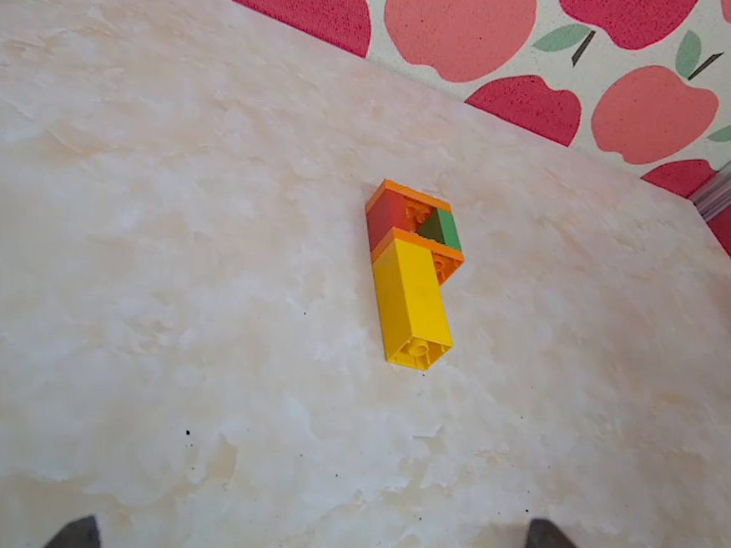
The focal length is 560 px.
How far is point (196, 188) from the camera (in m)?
0.386
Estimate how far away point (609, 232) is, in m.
0.651
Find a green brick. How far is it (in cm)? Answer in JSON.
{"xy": [436, 230], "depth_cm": 44.5}
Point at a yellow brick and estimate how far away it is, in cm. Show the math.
Location: (414, 321)
Endpoints: (379, 308), (441, 299)
Size in pixels = √((441 - 379)² + (308 - 299)²) = 63 px
Actual size ≈ 4.2 cm
Depth = focal length · actual size / size in pixels = 560 · 4.2 / 63 = 37.3 cm
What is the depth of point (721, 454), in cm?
48.7
